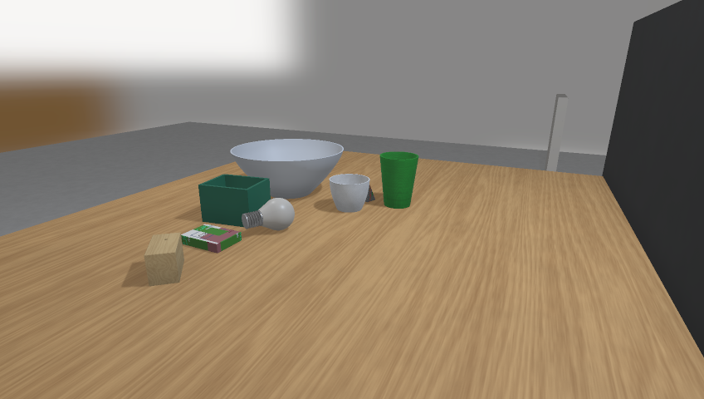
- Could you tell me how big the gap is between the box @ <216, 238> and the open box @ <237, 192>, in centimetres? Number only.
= 3.8
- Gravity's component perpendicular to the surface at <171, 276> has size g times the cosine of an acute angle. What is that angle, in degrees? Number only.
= 90
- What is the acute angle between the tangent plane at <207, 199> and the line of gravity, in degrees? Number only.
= 0
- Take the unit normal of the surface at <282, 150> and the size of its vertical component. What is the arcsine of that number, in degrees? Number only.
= 32
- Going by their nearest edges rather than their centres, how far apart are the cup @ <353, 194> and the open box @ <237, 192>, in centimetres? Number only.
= 11.0
